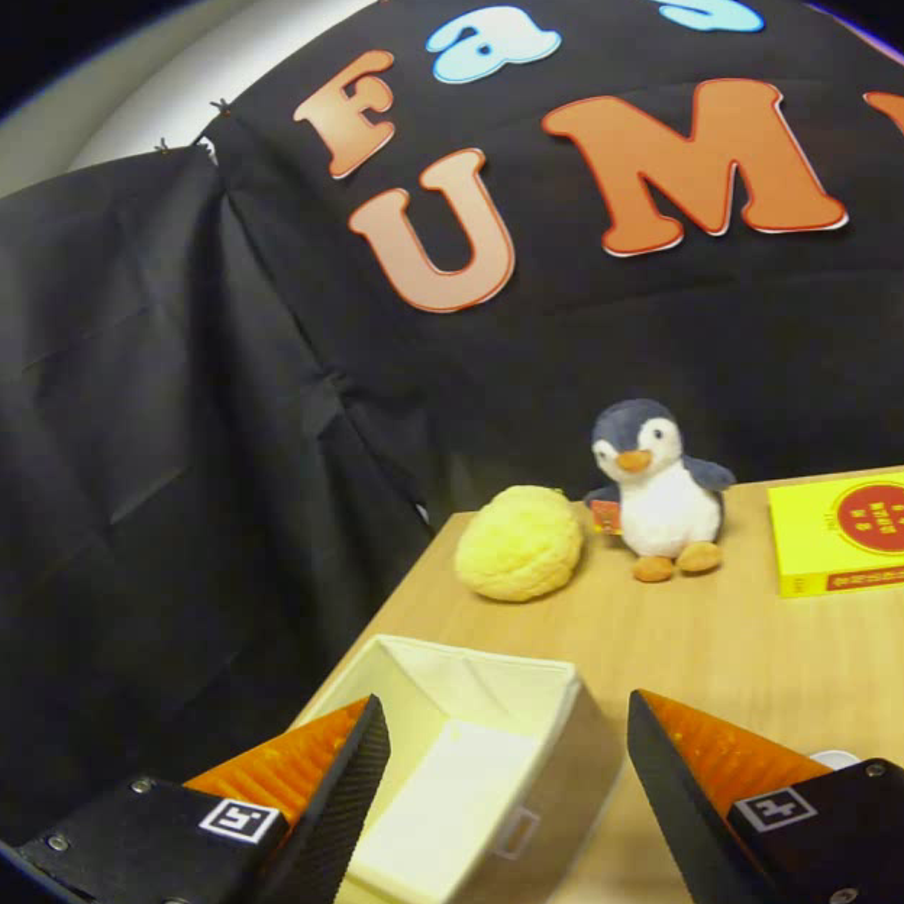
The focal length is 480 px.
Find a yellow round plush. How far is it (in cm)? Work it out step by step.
Pixel: (520, 542)
Edges: (464, 532), (578, 555)
Span in pixels = √((578 - 464)² + (555 - 532)²) = 116 px
Physical span ≈ 13.8 cm
Distance = focal length · physical span / span in pixels = 480 · 13.8 / 116 = 57.1 cm
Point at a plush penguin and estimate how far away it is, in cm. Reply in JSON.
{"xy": [668, 487], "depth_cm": 49.8}
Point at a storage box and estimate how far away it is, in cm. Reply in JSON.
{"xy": [501, 769], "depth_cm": 36.0}
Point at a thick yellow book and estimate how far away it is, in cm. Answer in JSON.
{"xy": [874, 530], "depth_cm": 39.9}
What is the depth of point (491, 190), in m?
0.581
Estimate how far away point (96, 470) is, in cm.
62.5
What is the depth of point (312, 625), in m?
1.018
